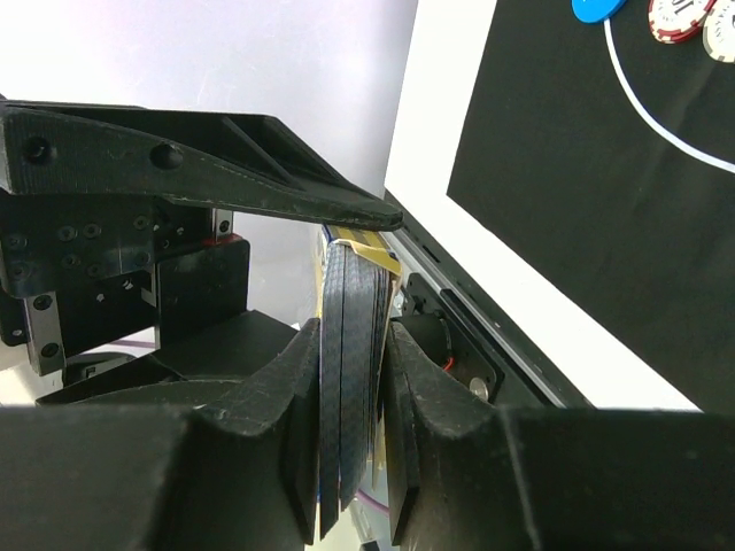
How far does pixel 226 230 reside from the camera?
0.699ft

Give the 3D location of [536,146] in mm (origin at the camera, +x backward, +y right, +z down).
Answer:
(-383, 146, -108)

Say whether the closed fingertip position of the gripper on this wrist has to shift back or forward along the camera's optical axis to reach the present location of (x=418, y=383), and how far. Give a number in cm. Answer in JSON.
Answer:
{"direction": "back", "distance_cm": 5.8}

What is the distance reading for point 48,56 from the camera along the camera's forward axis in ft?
1.604

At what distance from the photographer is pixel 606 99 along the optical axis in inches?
12.46

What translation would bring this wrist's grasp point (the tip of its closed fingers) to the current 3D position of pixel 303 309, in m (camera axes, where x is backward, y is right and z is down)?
(-0.652, -0.105, 0.044)

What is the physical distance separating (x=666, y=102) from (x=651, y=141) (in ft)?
0.078

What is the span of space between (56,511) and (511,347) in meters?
0.436

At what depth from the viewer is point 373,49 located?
2.003 ft

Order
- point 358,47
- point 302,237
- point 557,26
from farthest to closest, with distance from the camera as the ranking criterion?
point 302,237, point 358,47, point 557,26

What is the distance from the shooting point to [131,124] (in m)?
0.148

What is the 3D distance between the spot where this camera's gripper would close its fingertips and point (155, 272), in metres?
0.092

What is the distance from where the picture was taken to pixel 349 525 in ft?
2.860

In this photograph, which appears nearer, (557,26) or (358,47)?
(557,26)

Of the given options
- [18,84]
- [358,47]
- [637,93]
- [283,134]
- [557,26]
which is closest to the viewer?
[283,134]

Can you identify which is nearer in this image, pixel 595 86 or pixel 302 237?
pixel 595 86

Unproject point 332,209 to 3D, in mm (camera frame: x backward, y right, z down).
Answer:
(-157, -11, -22)

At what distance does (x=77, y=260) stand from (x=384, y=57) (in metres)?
0.563

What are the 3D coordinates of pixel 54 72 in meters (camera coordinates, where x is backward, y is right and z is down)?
(-0.497, -0.345, -0.224)

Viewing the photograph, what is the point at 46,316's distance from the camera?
6.35 inches

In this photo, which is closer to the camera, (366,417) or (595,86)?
(366,417)

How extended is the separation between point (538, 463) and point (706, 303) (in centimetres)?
29.6

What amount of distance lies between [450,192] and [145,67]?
1.274 feet

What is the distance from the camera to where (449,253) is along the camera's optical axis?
0.520 meters

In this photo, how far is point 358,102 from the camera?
2.106 ft

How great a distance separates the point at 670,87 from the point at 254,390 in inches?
12.33

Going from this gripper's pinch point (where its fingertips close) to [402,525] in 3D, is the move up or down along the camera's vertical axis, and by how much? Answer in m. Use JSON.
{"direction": "down", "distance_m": 0.032}
